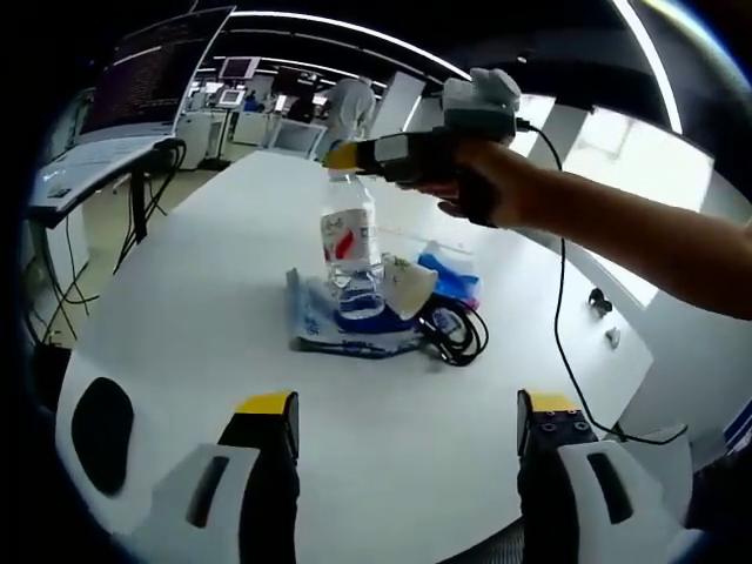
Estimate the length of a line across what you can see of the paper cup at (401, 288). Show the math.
Physical size ≈ 6.0 cm
Edges: (393, 309), (412, 262)
Size in the image = √((412 - 393)² + (309 - 262)²) = 51 px
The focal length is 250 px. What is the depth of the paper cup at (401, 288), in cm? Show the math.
Distance from the camera = focal length · physical size / size in the image = 250 · 6.0 / 51 = 29.4 cm
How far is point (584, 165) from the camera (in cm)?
197.2
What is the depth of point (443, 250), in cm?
60.3
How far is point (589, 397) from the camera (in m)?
0.350
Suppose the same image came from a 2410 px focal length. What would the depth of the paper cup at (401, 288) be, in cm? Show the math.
Distance from the camera = focal length · physical size / size in the image = 2410 · 6.0 / 51 = 283.5 cm
